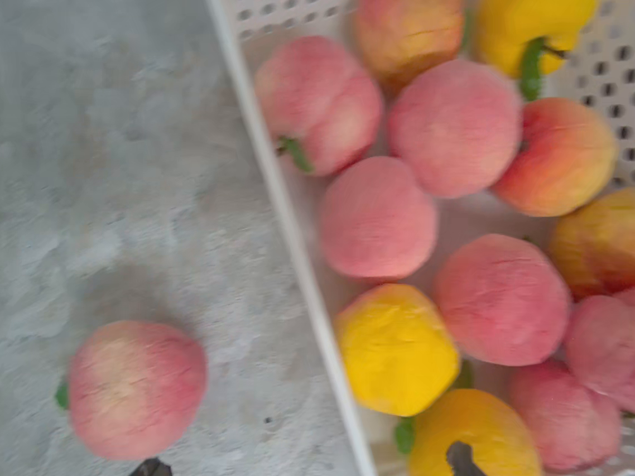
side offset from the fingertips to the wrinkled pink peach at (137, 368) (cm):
left 8.4
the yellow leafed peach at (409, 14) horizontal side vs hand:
right
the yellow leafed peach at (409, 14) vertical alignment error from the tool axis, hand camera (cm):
up 10.7
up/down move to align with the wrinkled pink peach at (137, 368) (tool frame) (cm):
down 3.7
